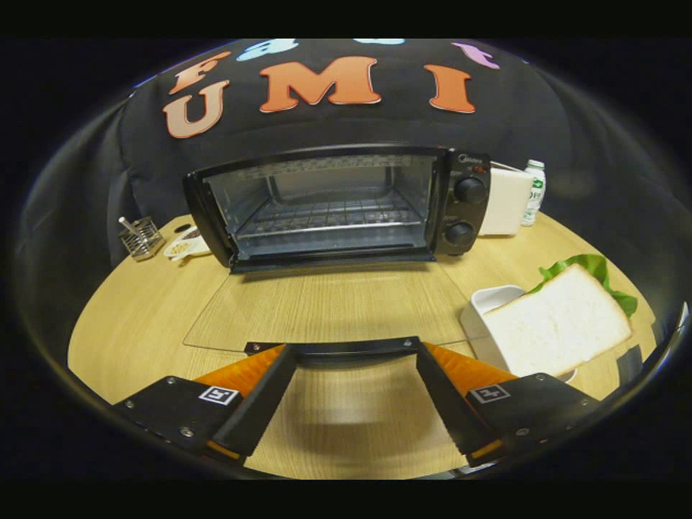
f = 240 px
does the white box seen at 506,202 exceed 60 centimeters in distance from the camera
no
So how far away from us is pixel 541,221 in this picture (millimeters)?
Estimated at 448 millimeters.
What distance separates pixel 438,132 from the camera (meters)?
Estimated at 0.607 meters.
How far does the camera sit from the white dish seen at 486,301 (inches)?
Close to 8.4 inches.
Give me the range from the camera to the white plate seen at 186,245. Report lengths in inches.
It's roughly 17.8 inches from the lens.
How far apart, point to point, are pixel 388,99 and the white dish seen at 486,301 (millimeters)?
It comes to 695 millimeters.
